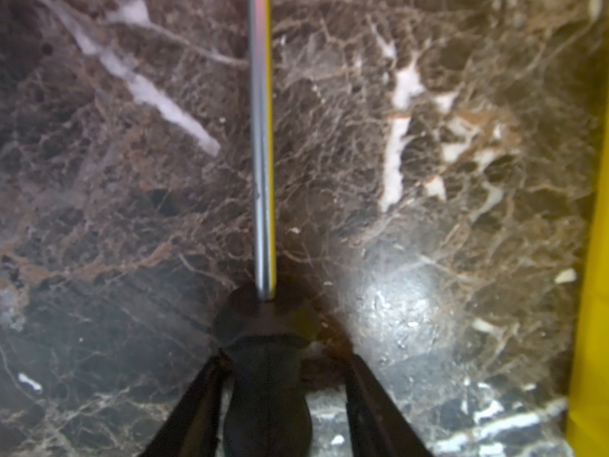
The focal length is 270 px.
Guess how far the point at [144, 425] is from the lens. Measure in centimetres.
10.2 centimetres
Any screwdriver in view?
Yes
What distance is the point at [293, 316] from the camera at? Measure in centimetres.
8.0 centimetres
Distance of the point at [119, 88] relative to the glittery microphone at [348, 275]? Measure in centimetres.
There isn't a glittery microphone in this view.
